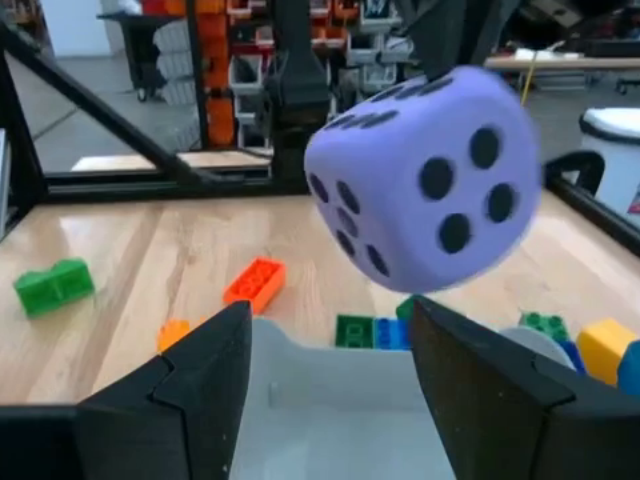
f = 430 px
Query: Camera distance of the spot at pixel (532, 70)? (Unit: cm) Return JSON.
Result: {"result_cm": 207.5}
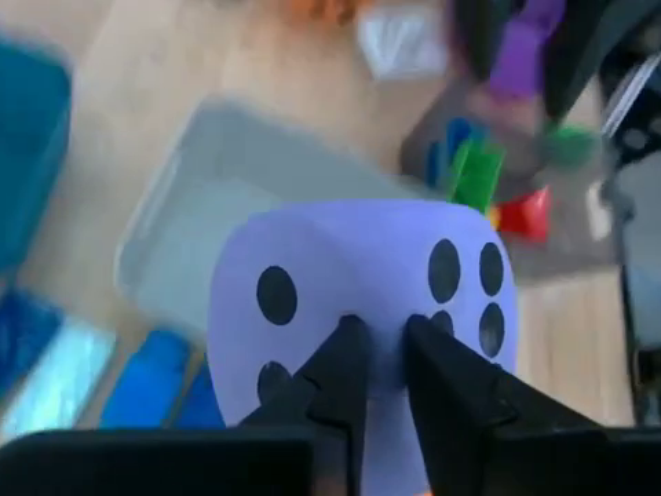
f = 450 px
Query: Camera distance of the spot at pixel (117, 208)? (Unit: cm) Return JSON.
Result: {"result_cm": 30.4}
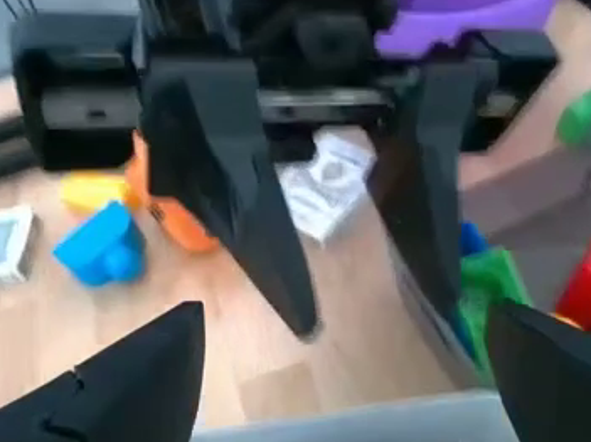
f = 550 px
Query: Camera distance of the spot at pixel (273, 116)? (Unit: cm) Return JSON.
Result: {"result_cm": 18.4}
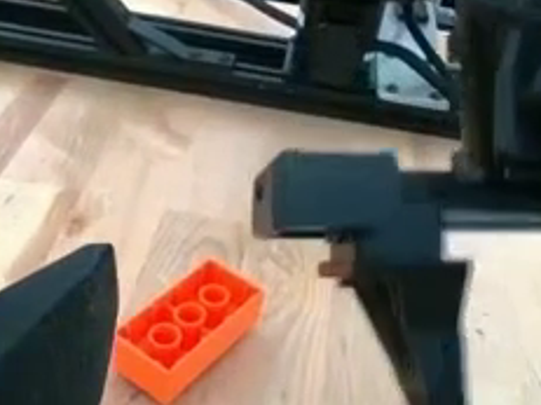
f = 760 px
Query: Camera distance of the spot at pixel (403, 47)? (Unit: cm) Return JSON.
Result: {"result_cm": 51.1}
